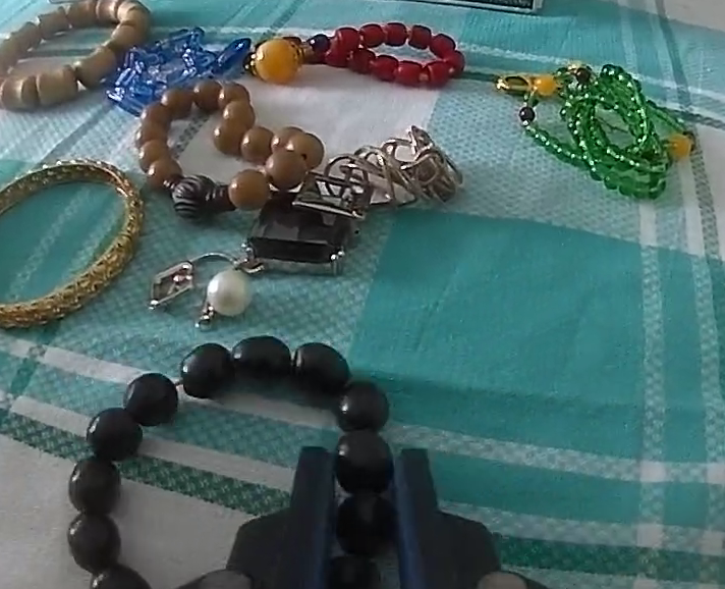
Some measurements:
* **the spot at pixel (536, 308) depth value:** 15.7 cm.
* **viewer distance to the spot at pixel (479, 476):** 12.9 cm.
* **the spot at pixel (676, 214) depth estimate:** 17.9 cm.
